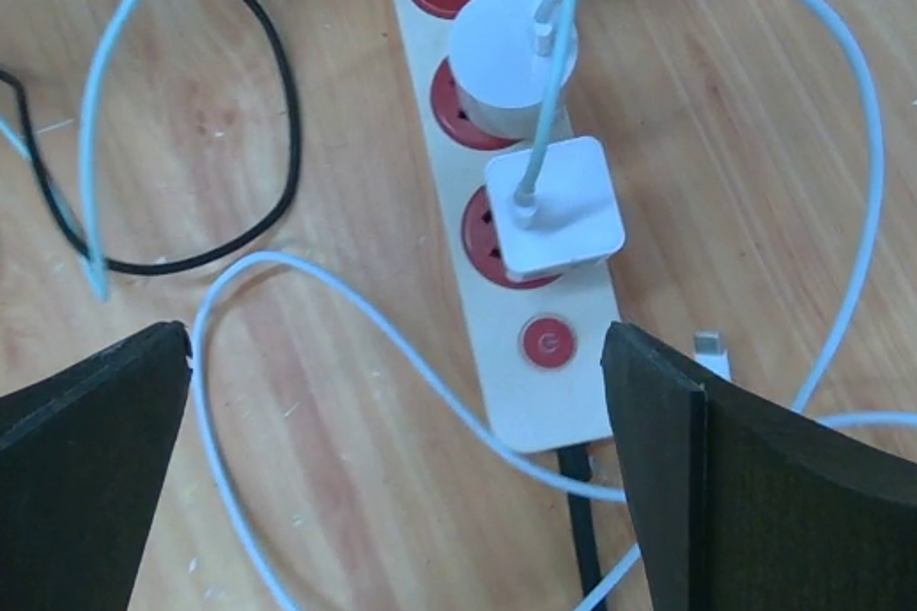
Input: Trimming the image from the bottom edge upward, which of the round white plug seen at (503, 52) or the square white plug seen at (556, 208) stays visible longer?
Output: the round white plug
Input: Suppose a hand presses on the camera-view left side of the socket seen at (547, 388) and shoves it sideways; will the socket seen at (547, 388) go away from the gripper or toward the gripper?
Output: away from the gripper
